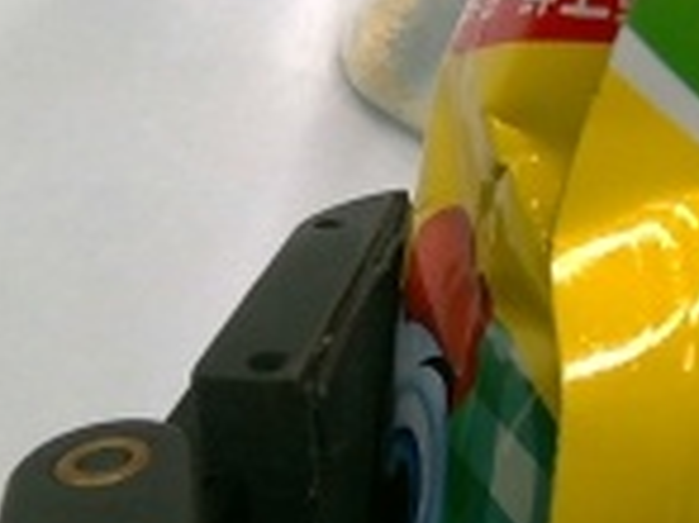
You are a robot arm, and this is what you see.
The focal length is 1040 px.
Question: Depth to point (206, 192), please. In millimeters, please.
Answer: ~251 millimeters

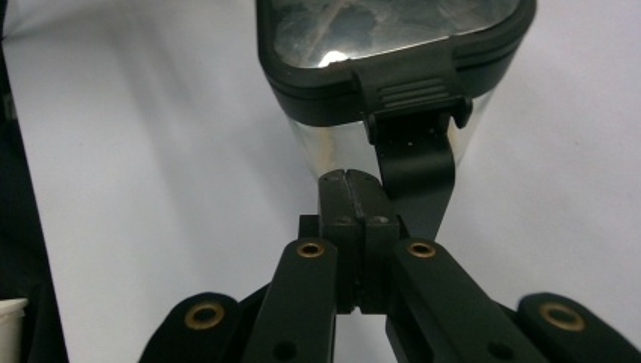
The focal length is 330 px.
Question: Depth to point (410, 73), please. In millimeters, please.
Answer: ~86 millimeters

